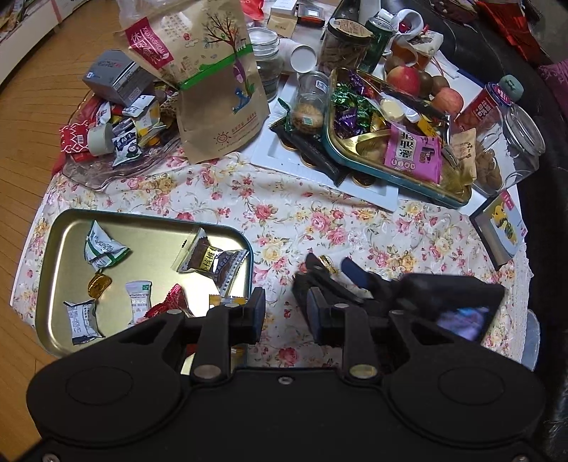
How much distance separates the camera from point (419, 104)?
0.385 m

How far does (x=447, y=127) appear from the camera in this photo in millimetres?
399

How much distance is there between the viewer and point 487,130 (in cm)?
38.0

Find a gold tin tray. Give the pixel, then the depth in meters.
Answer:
(154,248), 0.323 meters

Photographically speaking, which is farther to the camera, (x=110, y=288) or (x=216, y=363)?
(x=110, y=288)

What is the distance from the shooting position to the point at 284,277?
1.124 feet

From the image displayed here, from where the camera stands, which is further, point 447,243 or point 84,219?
point 447,243

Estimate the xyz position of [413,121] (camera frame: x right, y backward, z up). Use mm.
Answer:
(205, -367, 178)

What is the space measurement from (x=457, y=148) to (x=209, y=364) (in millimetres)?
550

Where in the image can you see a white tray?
[376, 192]

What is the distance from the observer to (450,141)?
38.5 centimetres

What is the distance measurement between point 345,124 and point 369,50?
0.229 metres

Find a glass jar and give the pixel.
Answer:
[508,149]

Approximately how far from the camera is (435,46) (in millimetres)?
474

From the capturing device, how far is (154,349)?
65 millimetres

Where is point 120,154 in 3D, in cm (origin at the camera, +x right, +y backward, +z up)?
(-24.8, -32.8, 11.5)

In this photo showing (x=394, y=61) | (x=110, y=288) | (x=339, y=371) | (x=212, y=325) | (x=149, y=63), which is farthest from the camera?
(x=394, y=61)

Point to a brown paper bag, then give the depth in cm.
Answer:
(220, 100), 31.3 cm

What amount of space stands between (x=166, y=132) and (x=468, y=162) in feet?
1.698

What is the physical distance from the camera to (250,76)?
0.340m

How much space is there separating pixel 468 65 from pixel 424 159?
658 millimetres
